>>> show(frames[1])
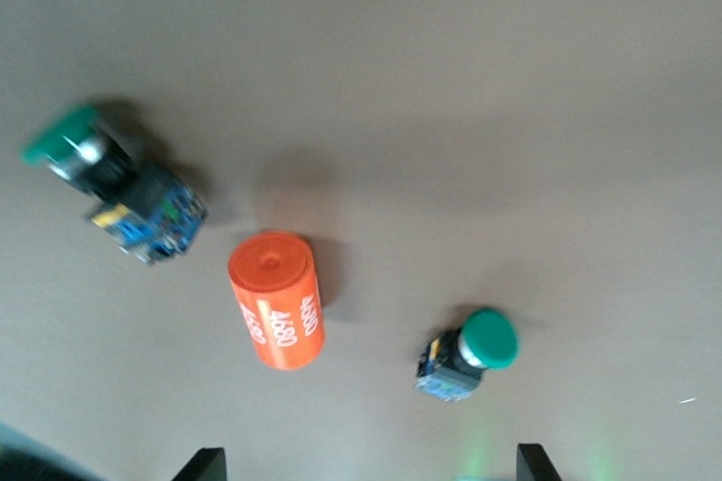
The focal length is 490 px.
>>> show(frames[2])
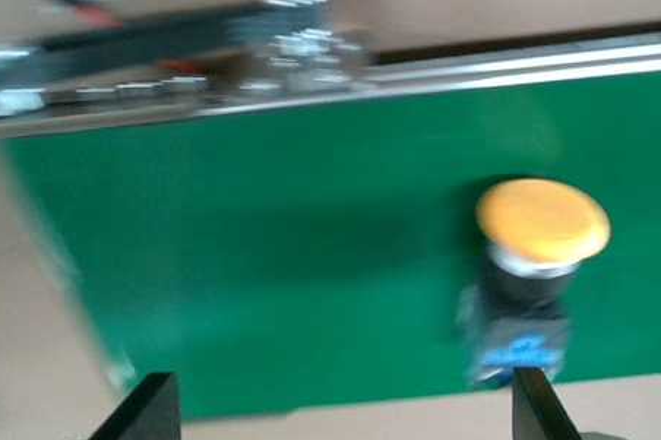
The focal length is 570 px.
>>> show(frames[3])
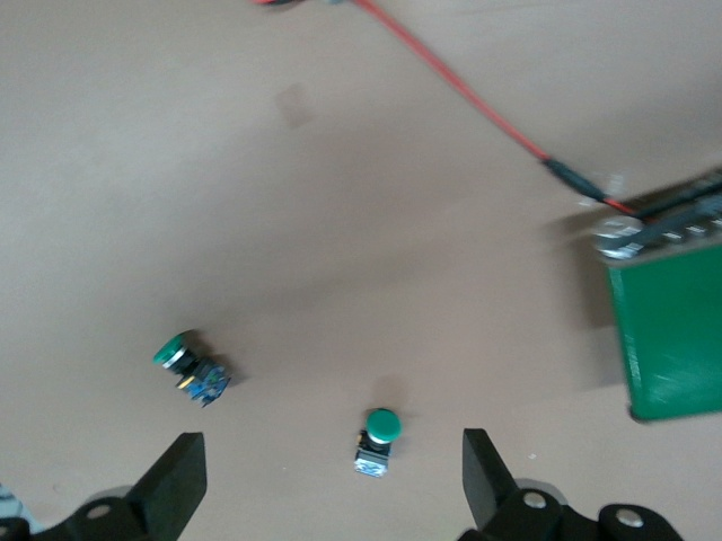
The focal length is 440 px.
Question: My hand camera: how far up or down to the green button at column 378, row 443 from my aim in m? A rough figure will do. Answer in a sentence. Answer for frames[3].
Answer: I'd say 0.15 m down.

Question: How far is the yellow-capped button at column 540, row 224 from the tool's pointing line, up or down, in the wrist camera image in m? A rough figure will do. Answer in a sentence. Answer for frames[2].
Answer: The yellow-capped button at column 540, row 224 is 0.04 m up.

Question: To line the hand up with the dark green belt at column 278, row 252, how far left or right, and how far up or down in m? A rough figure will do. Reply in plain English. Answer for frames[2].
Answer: 0.03 m to the left and 0.03 m up to line up with the dark green belt at column 278, row 252.

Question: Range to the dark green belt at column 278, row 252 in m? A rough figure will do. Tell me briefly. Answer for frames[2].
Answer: About 0.21 m from the camera.

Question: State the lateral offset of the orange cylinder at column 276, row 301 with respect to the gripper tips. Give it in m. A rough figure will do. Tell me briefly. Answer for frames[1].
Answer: Looks like 0.06 m to the left.

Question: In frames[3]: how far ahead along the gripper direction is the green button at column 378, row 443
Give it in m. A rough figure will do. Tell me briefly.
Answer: Roughly 0.29 m.

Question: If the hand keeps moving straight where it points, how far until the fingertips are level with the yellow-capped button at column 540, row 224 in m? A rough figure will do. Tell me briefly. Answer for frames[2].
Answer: 0.04 m more.

